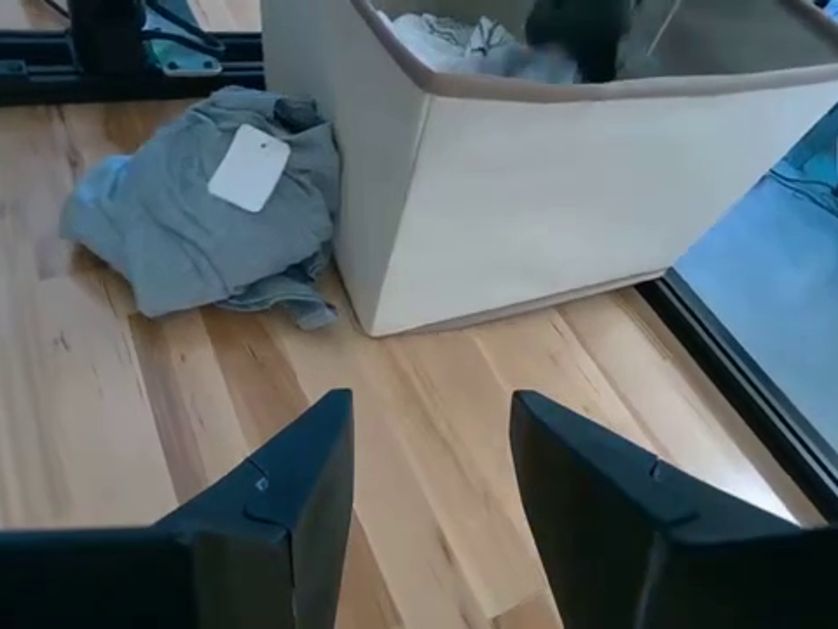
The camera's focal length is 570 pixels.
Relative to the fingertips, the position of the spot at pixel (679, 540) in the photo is lower.
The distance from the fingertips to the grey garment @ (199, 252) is 26 centimeters.
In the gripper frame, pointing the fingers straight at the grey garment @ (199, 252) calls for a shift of 12 centimeters left and 3 centimeters down.
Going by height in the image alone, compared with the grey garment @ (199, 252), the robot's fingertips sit lower.
